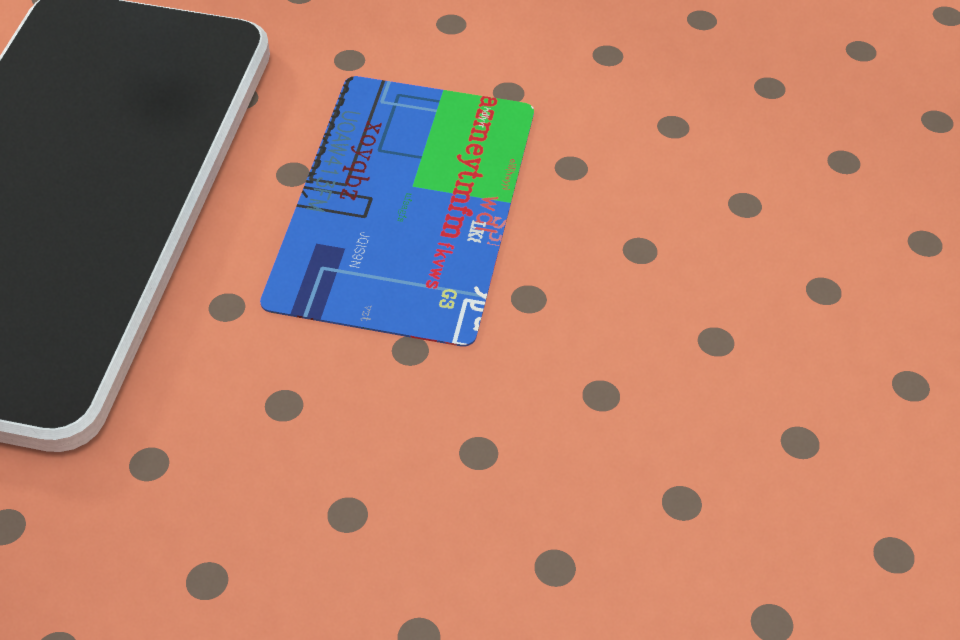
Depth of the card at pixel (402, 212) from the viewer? 360 millimetres.
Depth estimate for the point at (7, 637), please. 286 millimetres.
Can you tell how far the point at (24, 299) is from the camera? 330 millimetres.
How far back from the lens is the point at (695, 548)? 302 millimetres.
